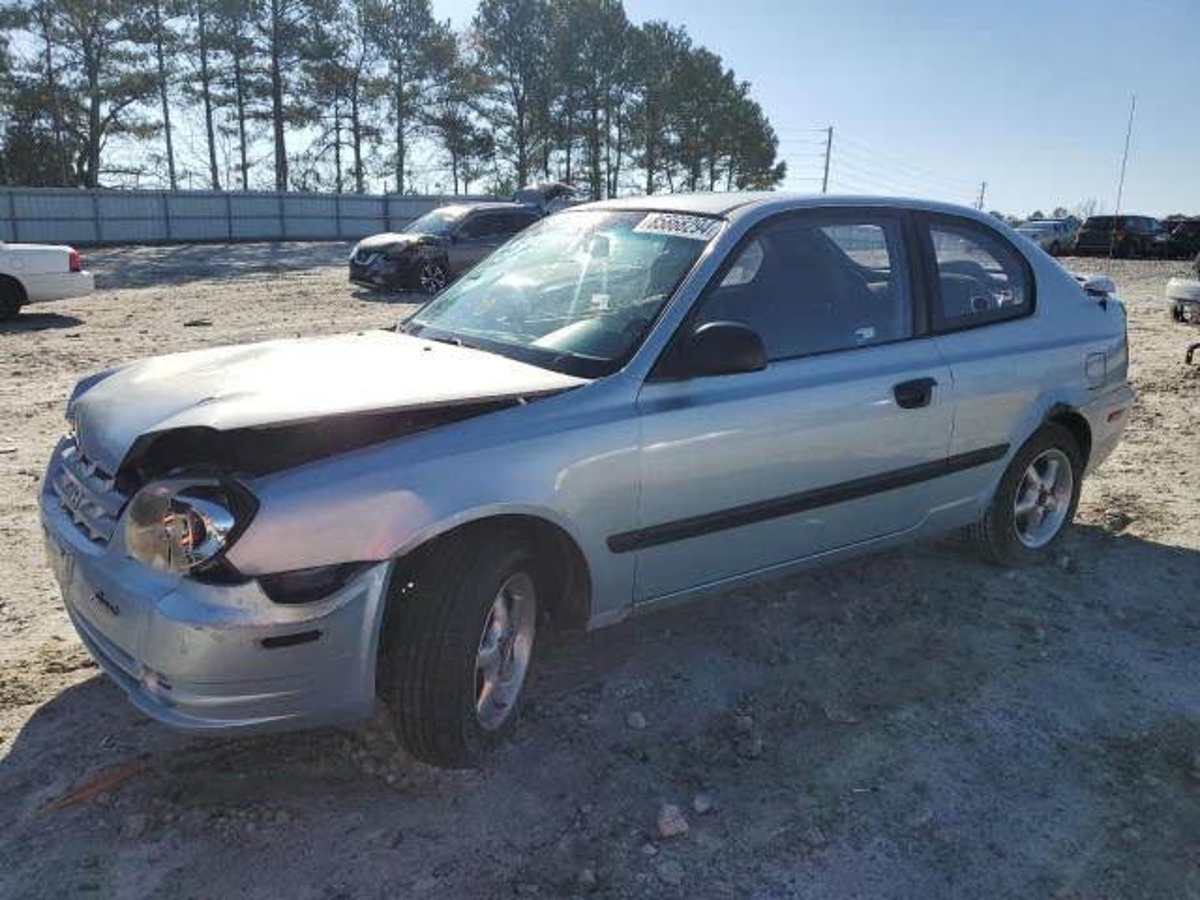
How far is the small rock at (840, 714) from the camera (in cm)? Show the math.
Edge pixels: (824, 712), (855, 715)
Physical span ≈ 10.9 cm
Apparent span = √((855 - 824)² + (715 - 712)²) = 31 px
Focal length ≈ 960 px
Depth = focal length × physical span / apparent span = 960 × 10.9 / 31 = 337.5 cm
